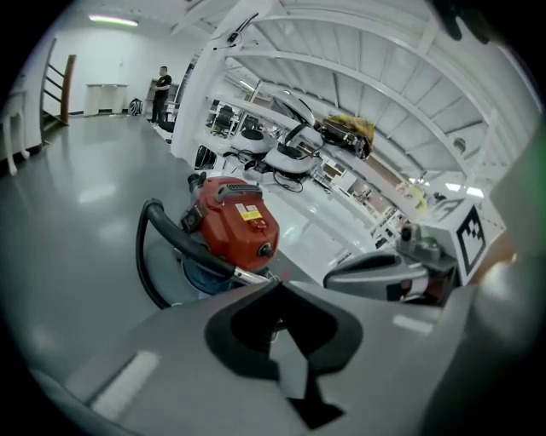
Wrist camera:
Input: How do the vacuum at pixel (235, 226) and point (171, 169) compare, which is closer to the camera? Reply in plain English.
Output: The nearer to the camera, of the vacuum at pixel (235, 226) and point (171, 169), is the vacuum at pixel (235, 226).
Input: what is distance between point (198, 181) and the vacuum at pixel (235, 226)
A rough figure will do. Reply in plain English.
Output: From point (198, 181) to the vacuum at pixel (235, 226) it is 21 cm.
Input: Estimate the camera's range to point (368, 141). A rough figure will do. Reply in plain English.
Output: In this image, the depth of point (368, 141) is roughly 53 cm.
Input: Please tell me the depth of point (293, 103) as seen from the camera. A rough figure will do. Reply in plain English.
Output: Along the camera's viewing axis, point (293, 103) is 79 cm out.
